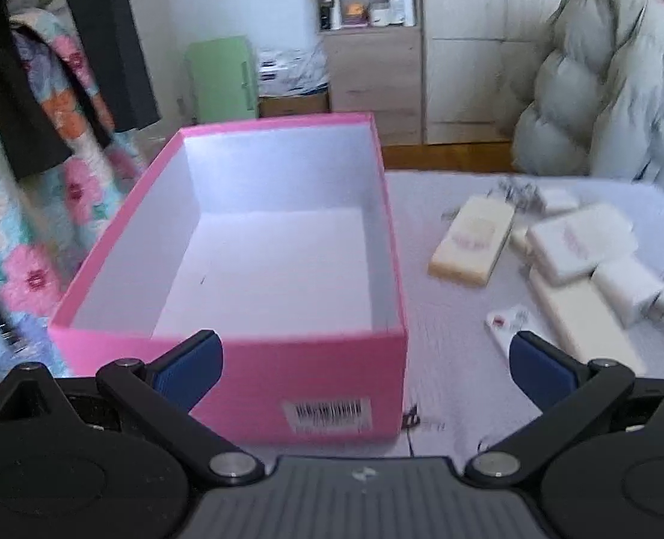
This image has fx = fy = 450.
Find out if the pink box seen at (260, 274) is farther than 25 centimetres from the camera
Yep
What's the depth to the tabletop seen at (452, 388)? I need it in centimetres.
It's roughly 30.5 centimetres from the lens.
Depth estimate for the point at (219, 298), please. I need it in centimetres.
It's roughly 39.9 centimetres from the lens.
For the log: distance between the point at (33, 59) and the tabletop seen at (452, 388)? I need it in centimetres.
About 110.2 centimetres, straight-line.
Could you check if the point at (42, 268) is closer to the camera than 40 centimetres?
Nope
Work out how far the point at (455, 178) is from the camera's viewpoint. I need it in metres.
Approximately 0.525 metres.
